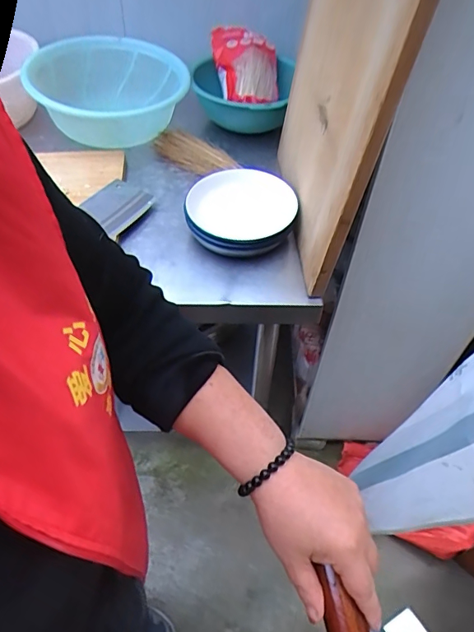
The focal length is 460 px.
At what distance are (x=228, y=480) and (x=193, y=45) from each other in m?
1.219

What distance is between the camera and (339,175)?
0.695 meters

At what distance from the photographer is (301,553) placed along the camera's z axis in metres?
0.354

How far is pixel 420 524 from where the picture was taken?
3.048 feet

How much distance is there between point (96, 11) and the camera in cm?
134.6

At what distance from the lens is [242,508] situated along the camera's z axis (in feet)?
4.226

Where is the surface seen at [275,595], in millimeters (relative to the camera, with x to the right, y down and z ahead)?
(95, 696, 1149)

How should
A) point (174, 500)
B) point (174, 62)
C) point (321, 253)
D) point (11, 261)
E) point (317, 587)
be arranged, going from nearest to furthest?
point (11, 261)
point (317, 587)
point (321, 253)
point (174, 62)
point (174, 500)

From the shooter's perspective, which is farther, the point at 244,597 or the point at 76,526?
the point at 244,597

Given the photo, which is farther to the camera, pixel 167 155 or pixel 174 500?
pixel 174 500

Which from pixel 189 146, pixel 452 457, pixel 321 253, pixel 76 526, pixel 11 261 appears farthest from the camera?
pixel 189 146

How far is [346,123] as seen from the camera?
27.02 inches

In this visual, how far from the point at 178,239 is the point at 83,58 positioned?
658mm

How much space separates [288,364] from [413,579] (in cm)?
67.8

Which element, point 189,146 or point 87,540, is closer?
point 87,540

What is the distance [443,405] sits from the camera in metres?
0.863

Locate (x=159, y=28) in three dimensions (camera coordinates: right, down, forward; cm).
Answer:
(-22.3, -82.5, 132.3)

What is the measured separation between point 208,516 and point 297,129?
1.015m

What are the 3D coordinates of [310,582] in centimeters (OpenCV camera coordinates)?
(5.8, 20.8, 36.0)

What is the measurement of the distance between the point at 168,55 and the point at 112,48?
0.169 meters

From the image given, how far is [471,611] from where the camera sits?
1.050 meters

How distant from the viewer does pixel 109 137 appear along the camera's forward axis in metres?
1.035

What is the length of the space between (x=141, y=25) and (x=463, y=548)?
65.84 inches
